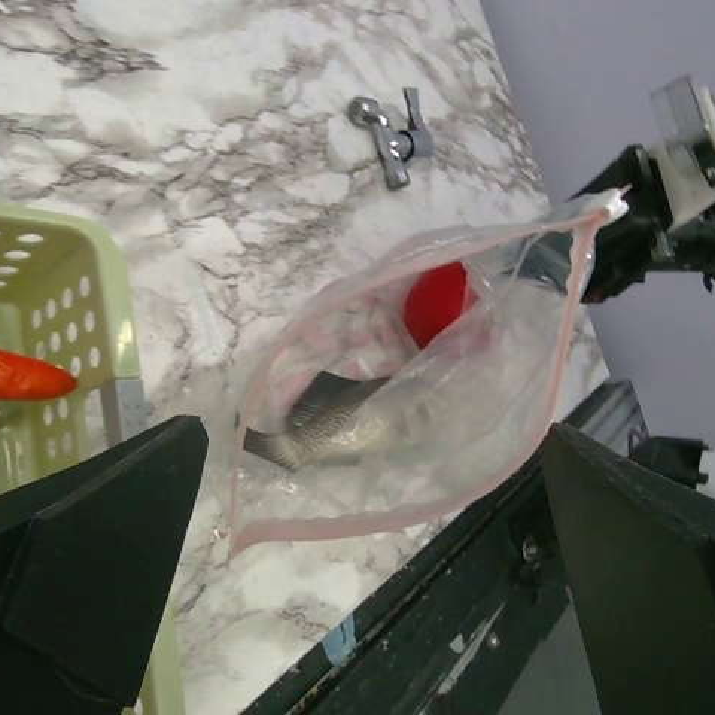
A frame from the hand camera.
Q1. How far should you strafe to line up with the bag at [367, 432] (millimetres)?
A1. 10 to the left

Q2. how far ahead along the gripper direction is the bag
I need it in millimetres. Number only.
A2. 122

